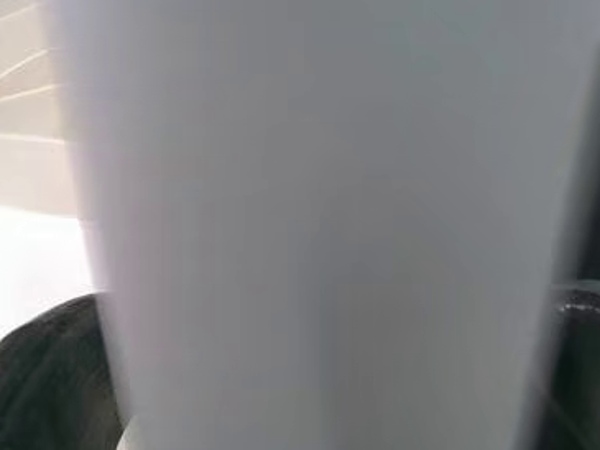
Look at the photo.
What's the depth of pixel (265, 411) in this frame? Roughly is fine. It's about 6cm away.
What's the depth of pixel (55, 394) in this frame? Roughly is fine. It's about 7cm away.
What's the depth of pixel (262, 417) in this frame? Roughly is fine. It's about 6cm away.
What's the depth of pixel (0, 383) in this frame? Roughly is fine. It's about 7cm away.
